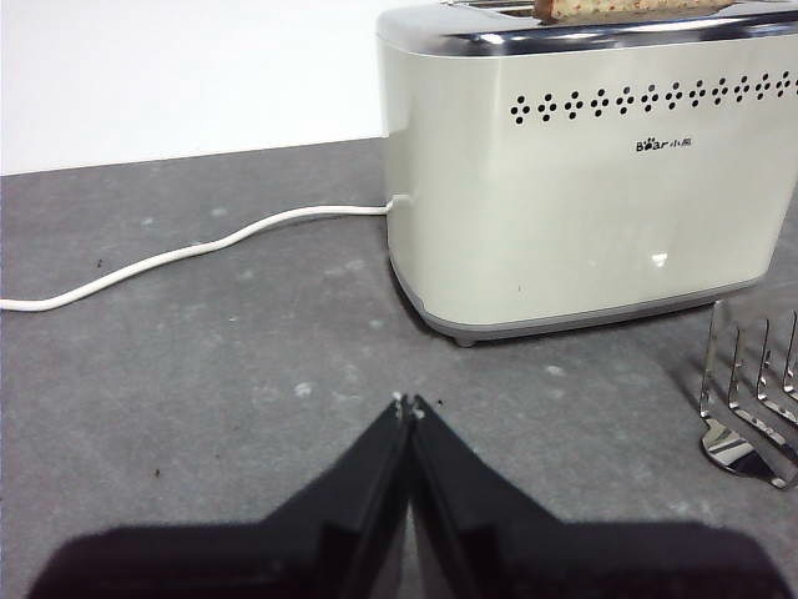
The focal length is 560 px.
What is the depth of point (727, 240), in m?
0.337
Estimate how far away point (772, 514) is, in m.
0.243
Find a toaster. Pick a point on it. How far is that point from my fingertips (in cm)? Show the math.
Where the fingertips would meet: at (408, 414), depth ≈ 13.3 cm
Toaster: at (586, 187), depth ≈ 29.4 cm
Forward = object depth - fingertip depth = 29.4 - 13.3 = 16.1 cm
Right of the fingertips ≈ 9.2 cm
Down from the fingertips ≈ -8.5 cm
Distance = √(forward² + right² + down²) = √(16.1² + 9.2² + (-8.5)²) = 20.4 cm
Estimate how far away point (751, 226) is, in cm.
33.7
